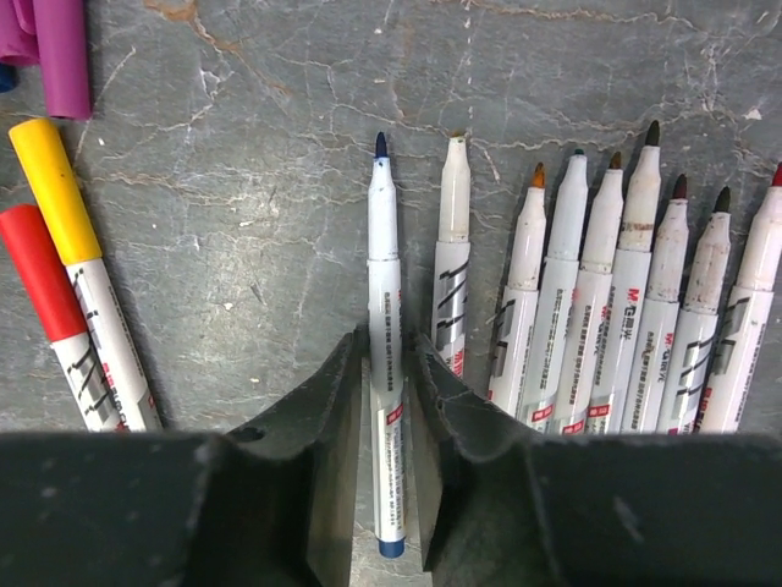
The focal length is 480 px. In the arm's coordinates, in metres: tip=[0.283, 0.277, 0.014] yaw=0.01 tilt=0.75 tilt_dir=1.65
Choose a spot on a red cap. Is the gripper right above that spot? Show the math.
Red cap: pixel (22, 229)
Spot straight below the gripper: (385, 348)
Error right in the image ≈ -0.108 m
Error up in the image ≈ 0.037 m
Image right, in the arm's axes = (cos(yaw), sin(yaw)) = (cos(0.01), sin(0.01)) = (1.000, 0.010)
Image up, in the arm's axes = (-sin(yaw), cos(yaw)) = (-0.010, 1.000)
Move = error right × image right + error up × image up = -0.108 × (1.000, 0.010) + 0.037 × (-0.010, 1.000) = (-0.108, 0.036) m
New position = tip + move = (0.283, 0.277) + (-0.108, 0.036) = (0.175, 0.313) m
Distance to move = √((-0.108)² + 0.036²) = 0.114 m
Lined up (within 0.02 m)? 0.114 ≥ 0.02, so no
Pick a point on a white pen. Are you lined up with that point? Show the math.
White pen: pixel (697, 324)
Spot straight below the gripper: (385, 348)
Error right in the image ≈ 0.091 m
Error up in the image ≈ 0.011 m
Image right, in the arm's axes = (cos(yaw), sin(yaw)) = (cos(0.01), sin(0.01)) = (1.000, 0.010)
Image up, in the arm's axes = (-sin(yaw), cos(yaw)) = (-0.010, 1.000)
Move = error right × image right + error up × image up = 0.091 × (1.000, 0.010) + 0.011 × (-0.010, 1.000) = (0.091, 0.012) m
New position = tip + move = (0.283, 0.277) + (0.091, 0.012) = (0.374, 0.289) m
Distance to move = √(0.091² + 0.012²) = 0.092 m
Lined up (within 0.02 m)? 0.092 ≥ 0.02, so no
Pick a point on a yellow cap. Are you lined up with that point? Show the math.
Yellow cap: pixel (37, 141)
Spot straight below the gripper: (385, 348)
Error right in the image ≈ -0.099 m
Error up in the image ≈ 0.062 m
Image right, in the arm's axes = (cos(yaw), sin(yaw)) = (cos(0.01), sin(0.01)) = (1.000, 0.010)
Image up, in the arm's axes = (-sin(yaw), cos(yaw)) = (-0.010, 1.000)
Move = error right × image right + error up × image up = -0.099 × (1.000, 0.010) + 0.062 × (-0.010, 1.000) = (-0.100, 0.061) m
New position = tip + move = (0.283, 0.277) + (-0.100, 0.061) = (0.183, 0.338) m
Distance to move = √((-0.100)² + 0.061²) = 0.117 m
Lined up (within 0.02 m)? 0.117 ≥ 0.02, so no
